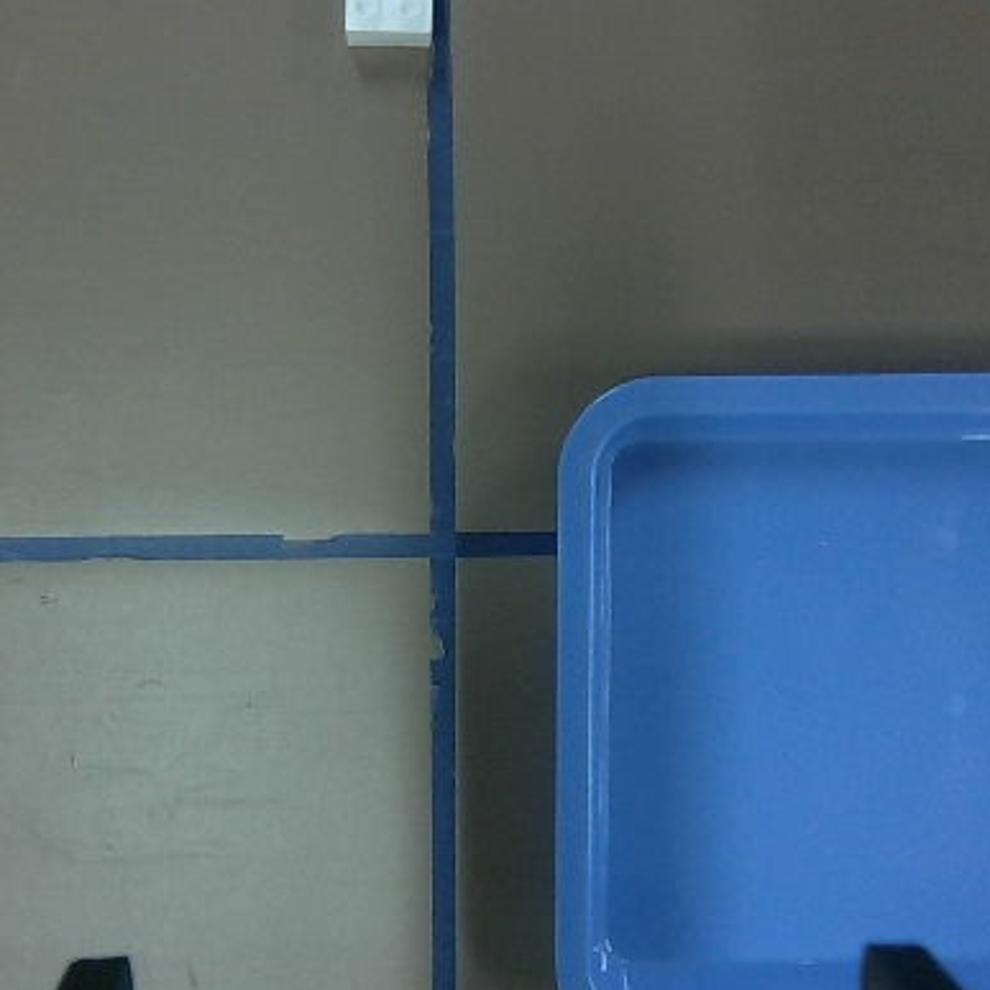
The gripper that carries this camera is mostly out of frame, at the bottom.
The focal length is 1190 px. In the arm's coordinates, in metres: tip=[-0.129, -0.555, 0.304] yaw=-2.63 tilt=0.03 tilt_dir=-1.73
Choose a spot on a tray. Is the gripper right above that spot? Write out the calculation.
Tray: at (886, 617)
Where the gripper would land: (420, 621)
Error right in the picture ≈ 0.187 m
Error up in the picture ≈ -0.002 m
Picture right, in the arm's axes = (cos(yaw), sin(yaw)) = (cos(-2.63), sin(-2.63)) = (-0.872, -0.490)
Picture up, in the arm's axes = (-sin(yaw), cos(yaw)) = (0.490, -0.872)
Move = error right × picture right + error up × picture up = 0.187 × (-0.872, -0.490) + (-0.002) × (0.490, -0.872) = (-0.164, -0.090) m
Goal = tip + move = (-0.129, -0.555) + (-0.164, -0.090) = (-0.293, -0.645) m
Distance to move = √((-0.164)² + (-0.090)²) = 0.187 m
Lined up (within 0.02 m)? 0.187 ≥ 0.02, so no
